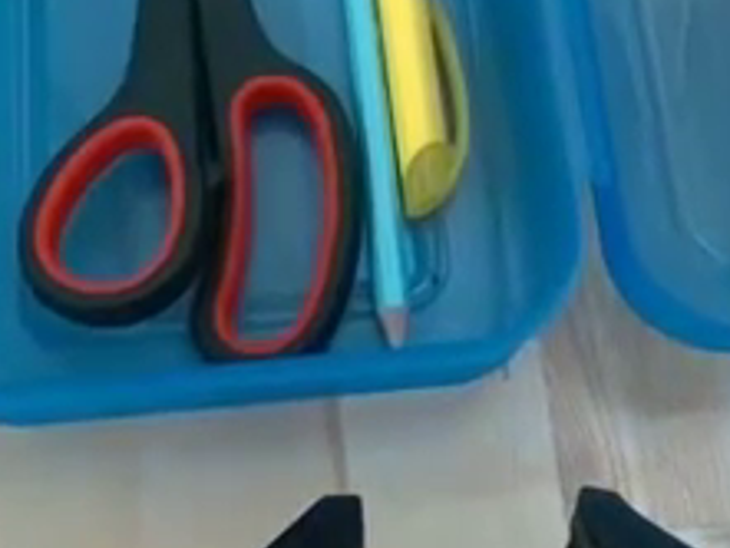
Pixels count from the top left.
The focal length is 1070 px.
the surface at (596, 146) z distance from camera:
21.1 cm
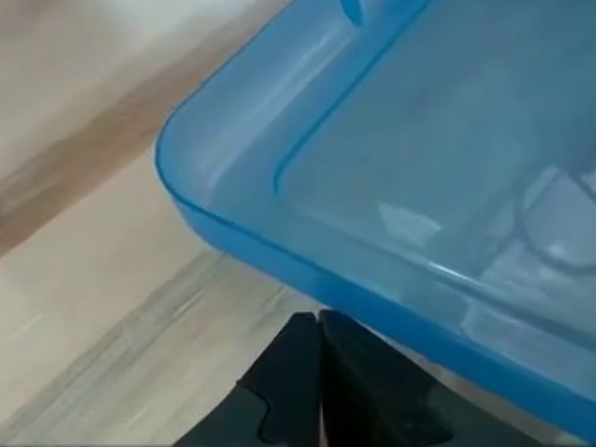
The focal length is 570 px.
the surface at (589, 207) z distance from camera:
13.4 cm
